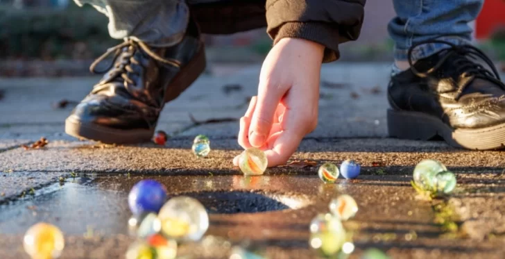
**Question:** Range to the black leather shoe at pixel (136, 89)? Answer in a sentence.
**Answer:** The depth is 91.1 centimetres.

**Question:** Of the spot at (142, 193) and the spot at (293, 137), which one is farther from the camera? Tell me briefly.
**Answer:** Looks like the spot at (293, 137).

**Question:** how far away is the spot at (263, 101) from the camera in this shot
Tell me briefly.
**Answer:** Somewhere near 71.2 centimetres.

**Question:** what depth is the spot at (485, 219) at
Tell me briefly.
**Answer:** Approximately 60.1 centimetres.

